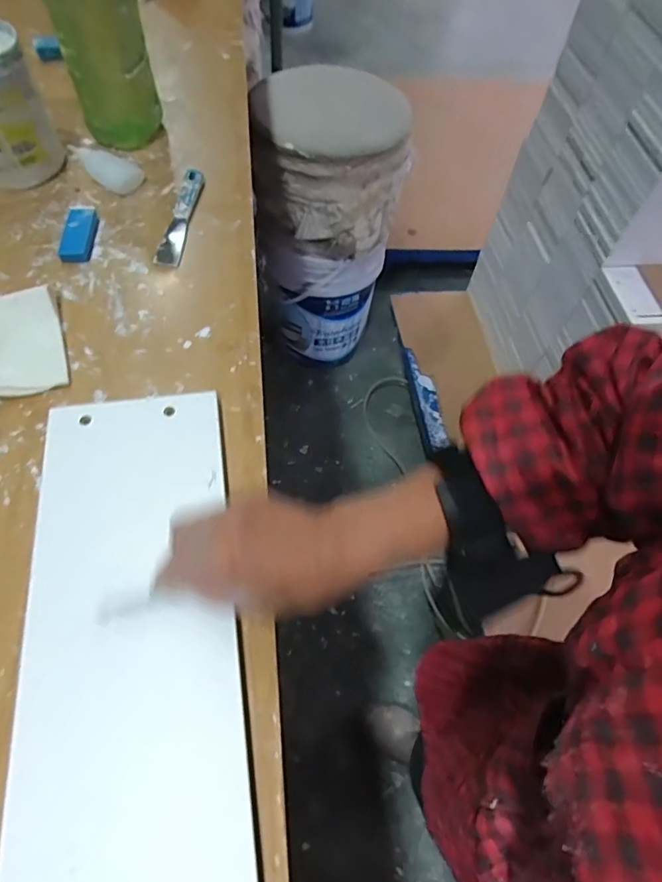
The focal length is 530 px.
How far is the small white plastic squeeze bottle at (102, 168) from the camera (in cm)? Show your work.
Edge pixels: (70, 149), (145, 177)
True size across the view: about 8.8 cm
Size in the image = sqrt((145 - 70)^2 + (177 - 149)^2) = 80 px
Distance = focal length * true size / size in the image = 530 * 8.8 / 80 = 58.3 cm
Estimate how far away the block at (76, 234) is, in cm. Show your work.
Edge pixels: (86, 206), (72, 263)
True size across the view: about 5.9 cm
Size in the image = sqrt((86 - 72)^2 + (263 - 206)^2) = 59 px
Distance = focal length * true size / size in the image = 530 * 5.9 / 59 = 53.0 cm
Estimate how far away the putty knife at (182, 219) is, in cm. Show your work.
Edge pixels: (197, 169), (164, 267)
True size across the view: about 10.8 cm
Size in the image = sqrt((197 - 164)^2 + (267 - 169)^2) = 103 px
Distance = focal length * true size / size in the image = 530 * 10.8 / 103 = 55.6 cm
